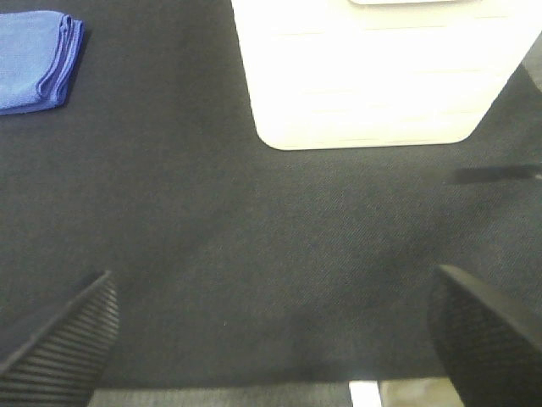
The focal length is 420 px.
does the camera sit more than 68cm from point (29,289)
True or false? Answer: false
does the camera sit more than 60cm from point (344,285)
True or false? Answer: false
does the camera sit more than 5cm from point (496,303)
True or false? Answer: true
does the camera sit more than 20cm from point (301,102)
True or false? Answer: true
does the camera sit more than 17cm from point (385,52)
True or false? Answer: true
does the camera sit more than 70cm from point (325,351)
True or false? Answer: false
